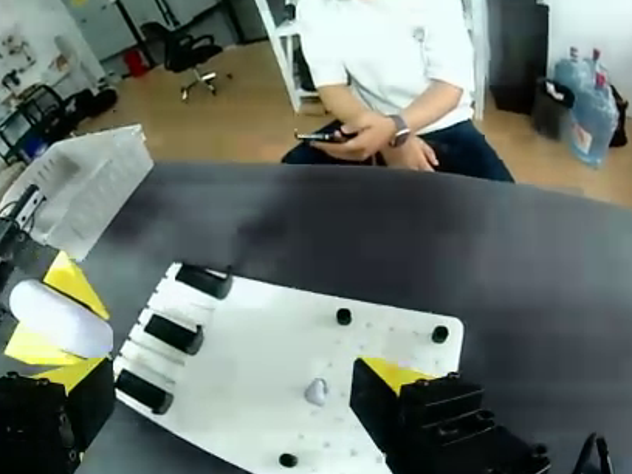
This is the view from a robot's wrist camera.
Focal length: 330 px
depth at the surface at (47,138): 246.8 centimeters
camera-to-surface at (85,158) distance: 55.2 centimeters
farther of the surface at (147,25) and the surface at (288,451): the surface at (147,25)
depth reading for the surface at (401,445): 7.4 centimeters
